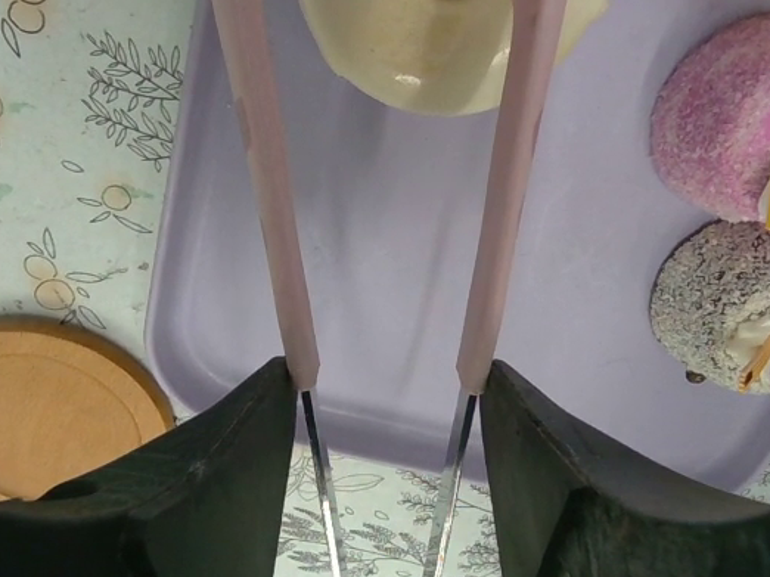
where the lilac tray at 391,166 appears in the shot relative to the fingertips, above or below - above
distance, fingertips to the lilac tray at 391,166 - 0.06 m
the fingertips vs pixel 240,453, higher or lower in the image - higher
